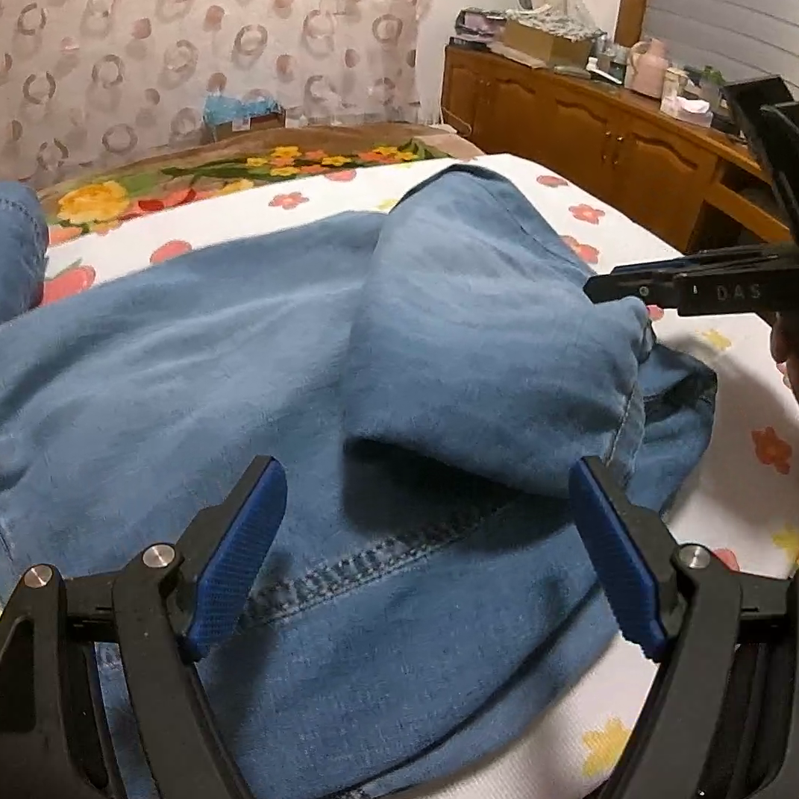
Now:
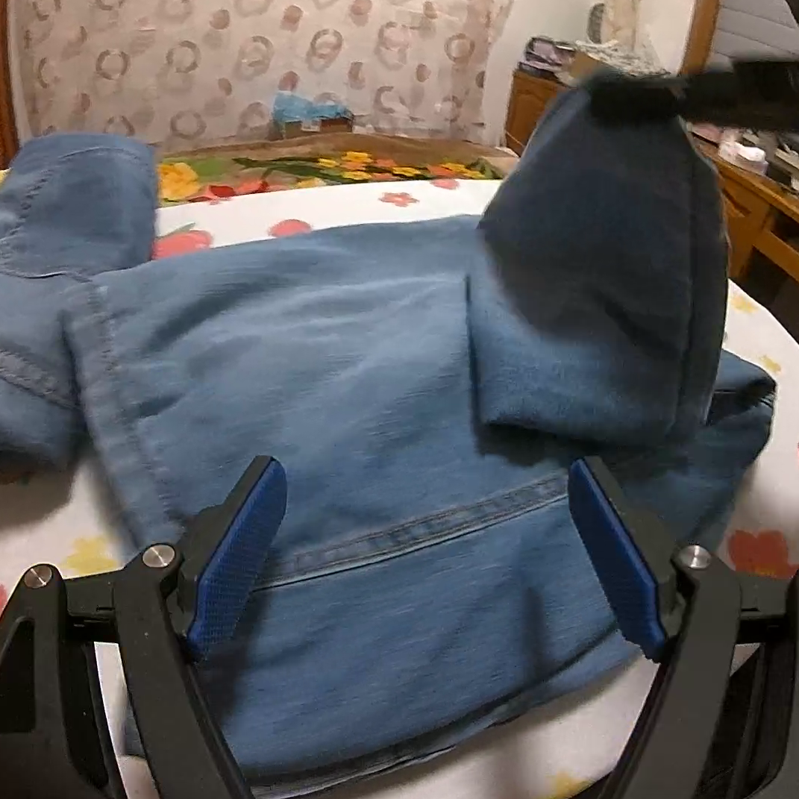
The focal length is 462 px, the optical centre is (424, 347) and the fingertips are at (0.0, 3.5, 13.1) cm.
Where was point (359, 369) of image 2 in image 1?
[188, 422]
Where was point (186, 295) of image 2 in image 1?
[25, 361]
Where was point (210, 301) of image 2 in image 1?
[47, 364]
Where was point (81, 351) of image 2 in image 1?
out of view
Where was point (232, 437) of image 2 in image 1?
[65, 511]
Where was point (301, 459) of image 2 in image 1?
[131, 529]
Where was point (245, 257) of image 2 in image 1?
[101, 301]
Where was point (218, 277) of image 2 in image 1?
[56, 336]
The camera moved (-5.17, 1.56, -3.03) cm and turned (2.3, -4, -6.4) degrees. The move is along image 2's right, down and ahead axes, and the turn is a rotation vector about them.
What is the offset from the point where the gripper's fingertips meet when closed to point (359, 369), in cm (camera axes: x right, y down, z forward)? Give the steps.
Same point in image 1: (188, 422)
Lens distortion: too large to triangulate
Depth ≈ 18.2 cm
Right of the camera = (x − centre x) × depth ÷ focal length = (359 − 424) × 18.2 ÷ 462 = -2.6 cm
Down from the camera = (y − centre y) × depth ÷ focal length = (369 − 347) × 18.2 ÷ 462 = 0.9 cm
From the fingertips = (right, down, depth) − fingertips = (-2.6, 0.9, 18.2) − (0.0, 3.5, 13.1) = (-2.6, -2.6, 5.1) cm
Between the fingers? no
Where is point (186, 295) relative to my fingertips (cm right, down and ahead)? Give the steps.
Same point in image 1: (25, 361)
Lens distortion: too large to triangulate
Depth ≈ 18.4 cm
Right of the camera ≈ -10.5 cm
Down from the camera ≈ -2.3 cm
From the fingertips = (right, down, depth) − fingertips = (-10.5, -2.3, 18.4) − (0.0, 3.5, 13.1) = (-10.5, -5.8, 5.3) cm
Between the fingers? no
